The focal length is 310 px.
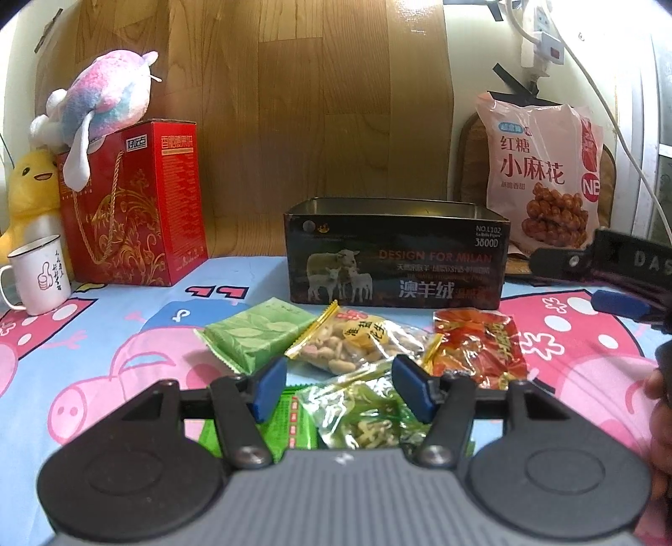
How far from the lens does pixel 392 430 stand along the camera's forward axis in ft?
0.45

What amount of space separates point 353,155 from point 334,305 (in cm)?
24.9

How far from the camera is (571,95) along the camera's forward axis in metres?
0.36

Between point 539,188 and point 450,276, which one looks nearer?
point 450,276

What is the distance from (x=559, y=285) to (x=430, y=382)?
31.0 cm

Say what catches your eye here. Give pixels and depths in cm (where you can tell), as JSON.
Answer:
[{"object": "red packet", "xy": [479, 349], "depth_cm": 19.8}, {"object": "open black tin", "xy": [395, 261], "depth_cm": 26.0}, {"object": "white mug", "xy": [38, 273]}, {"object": "peanut packet", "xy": [357, 345], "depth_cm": 19.2}, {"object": "flat green packet", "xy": [294, 429], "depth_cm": 13.4}, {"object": "large pink snack bag", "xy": [542, 168], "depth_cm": 33.1}]

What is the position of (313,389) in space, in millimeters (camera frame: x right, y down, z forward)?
(-16, 53, 158)

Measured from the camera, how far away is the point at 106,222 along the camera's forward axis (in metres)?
0.30

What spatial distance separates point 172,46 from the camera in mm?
304

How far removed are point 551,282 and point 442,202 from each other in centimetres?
16.6

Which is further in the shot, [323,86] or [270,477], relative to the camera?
[323,86]

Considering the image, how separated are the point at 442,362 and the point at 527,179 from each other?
0.30 meters

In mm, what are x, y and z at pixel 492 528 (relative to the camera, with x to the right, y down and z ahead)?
(25, 41, 37)

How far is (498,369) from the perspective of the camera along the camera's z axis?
0.18m

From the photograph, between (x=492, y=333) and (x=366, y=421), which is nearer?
(x=366, y=421)

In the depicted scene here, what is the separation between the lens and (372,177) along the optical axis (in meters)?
0.41

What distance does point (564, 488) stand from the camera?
40 millimetres

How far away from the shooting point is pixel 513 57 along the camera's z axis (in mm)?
336
